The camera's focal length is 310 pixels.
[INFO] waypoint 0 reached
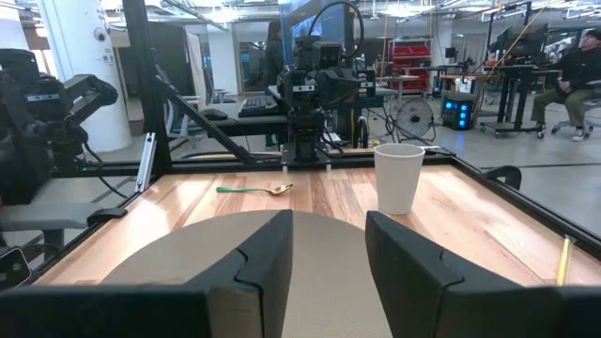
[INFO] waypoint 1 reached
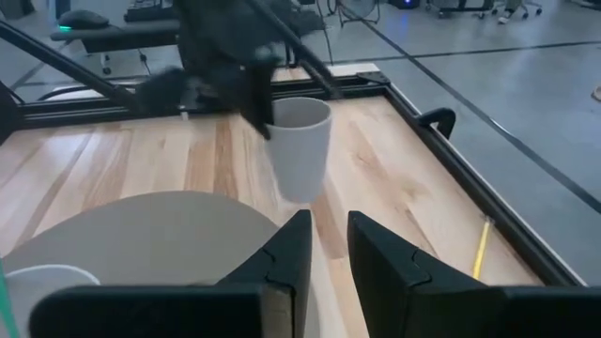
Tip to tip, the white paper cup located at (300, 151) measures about 13 cm.
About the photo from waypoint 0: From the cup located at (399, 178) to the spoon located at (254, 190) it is 30 cm.
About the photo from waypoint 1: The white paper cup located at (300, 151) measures 7 cm across.
